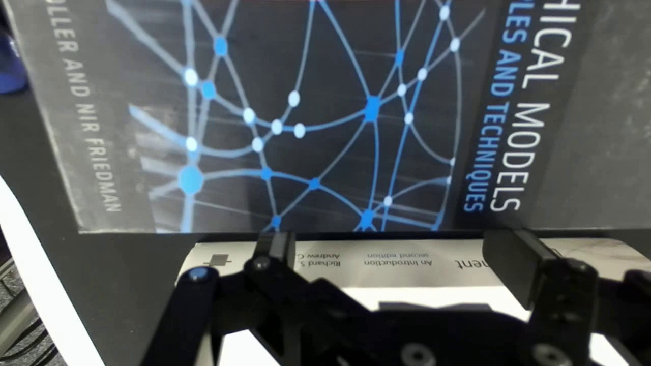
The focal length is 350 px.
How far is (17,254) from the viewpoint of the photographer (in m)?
0.19

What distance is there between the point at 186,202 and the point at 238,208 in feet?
0.06

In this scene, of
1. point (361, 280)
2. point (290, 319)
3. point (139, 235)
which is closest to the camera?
point (290, 319)

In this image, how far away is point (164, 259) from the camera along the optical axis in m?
0.20

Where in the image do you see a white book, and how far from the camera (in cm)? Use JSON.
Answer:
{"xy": [407, 265], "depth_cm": 17.1}

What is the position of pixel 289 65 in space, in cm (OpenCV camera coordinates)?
(-1.0, -3.6, 10.7)

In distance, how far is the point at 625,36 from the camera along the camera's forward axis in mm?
107

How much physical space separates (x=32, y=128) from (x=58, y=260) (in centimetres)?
7.7

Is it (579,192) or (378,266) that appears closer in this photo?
(579,192)

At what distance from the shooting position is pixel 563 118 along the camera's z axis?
11.7 centimetres

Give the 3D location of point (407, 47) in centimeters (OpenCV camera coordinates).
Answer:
(2.7, -4.1, 10.6)

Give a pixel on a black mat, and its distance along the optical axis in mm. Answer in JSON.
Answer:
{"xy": [127, 294], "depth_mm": 208}

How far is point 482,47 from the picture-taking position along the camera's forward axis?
10.6cm

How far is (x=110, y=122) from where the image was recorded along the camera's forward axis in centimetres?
11.2

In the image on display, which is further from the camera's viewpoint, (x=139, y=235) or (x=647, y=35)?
(x=139, y=235)

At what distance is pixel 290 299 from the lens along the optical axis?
92 millimetres

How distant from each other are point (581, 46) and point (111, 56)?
143 millimetres

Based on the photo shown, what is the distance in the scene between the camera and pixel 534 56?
0.11 m

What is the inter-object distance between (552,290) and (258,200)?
0.09m
